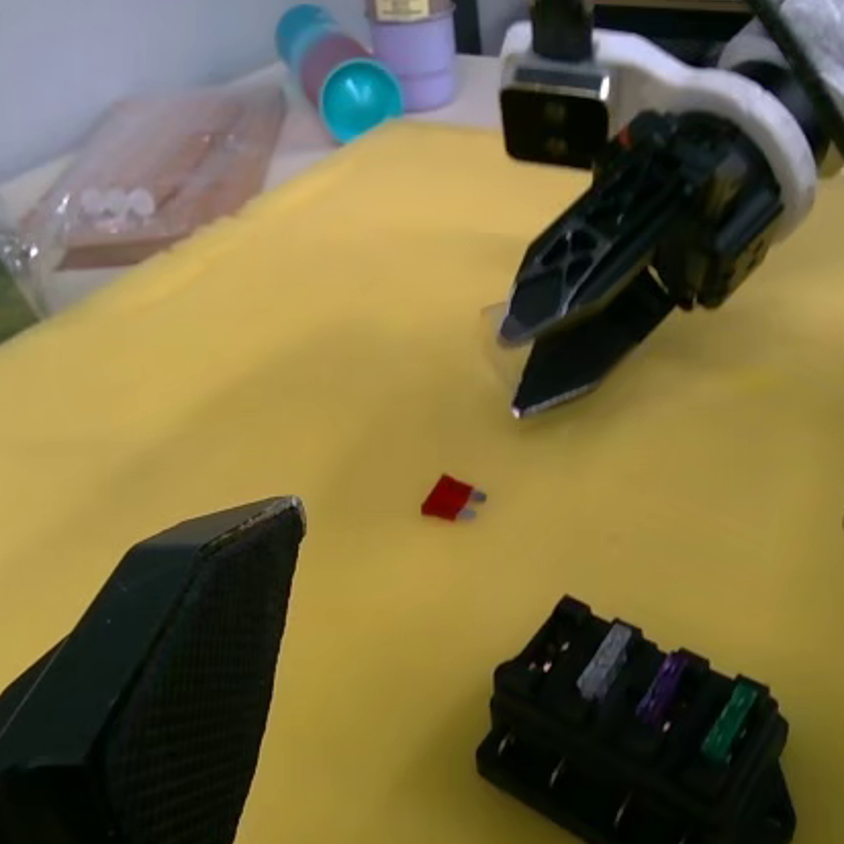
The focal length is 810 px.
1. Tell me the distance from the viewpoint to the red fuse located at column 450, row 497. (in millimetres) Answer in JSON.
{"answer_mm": 283}
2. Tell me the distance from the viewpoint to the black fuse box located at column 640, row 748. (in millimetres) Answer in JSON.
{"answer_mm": 178}
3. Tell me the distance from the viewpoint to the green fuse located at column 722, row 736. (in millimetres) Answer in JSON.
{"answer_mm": 174}
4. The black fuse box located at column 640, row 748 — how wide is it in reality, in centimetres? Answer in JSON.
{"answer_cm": 5.0}
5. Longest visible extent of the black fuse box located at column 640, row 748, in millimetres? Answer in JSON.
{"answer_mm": 76}
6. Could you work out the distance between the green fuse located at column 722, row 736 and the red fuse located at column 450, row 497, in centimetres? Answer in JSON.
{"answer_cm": 13.5}
